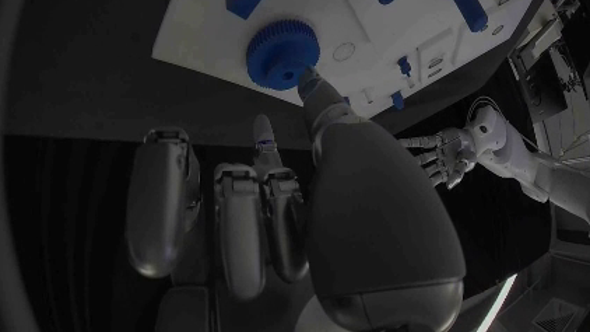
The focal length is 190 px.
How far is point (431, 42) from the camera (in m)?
0.19
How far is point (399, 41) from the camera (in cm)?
18.4
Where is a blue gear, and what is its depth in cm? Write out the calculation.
Pixel: (277, 56)
Edge pixels: (255, 82), (308, 25)
Span in pixels = √((308 - 255)² + (82 - 25)²) = 78 px
Real span ≈ 5.6 cm
Distance from the camera = focal length × real span / span in pixels = 190 × 5.6 / 78 = 13.6 cm
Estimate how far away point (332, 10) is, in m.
0.13
